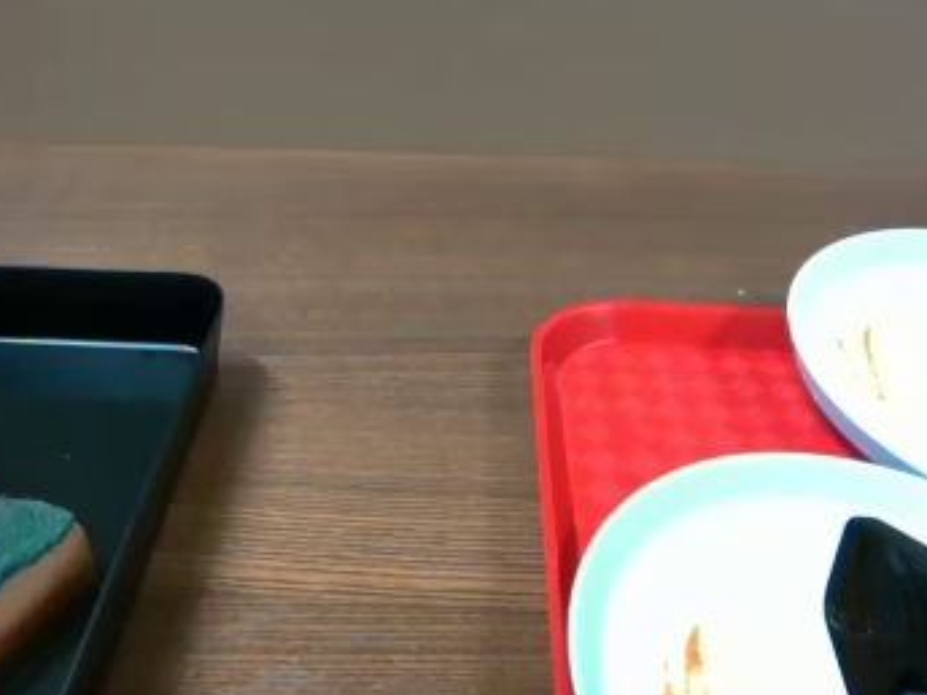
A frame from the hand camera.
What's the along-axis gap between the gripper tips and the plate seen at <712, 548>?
Around 0.158 meters.
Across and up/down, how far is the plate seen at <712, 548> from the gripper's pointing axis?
Right: 0.111 meters and down: 0.153 meters.
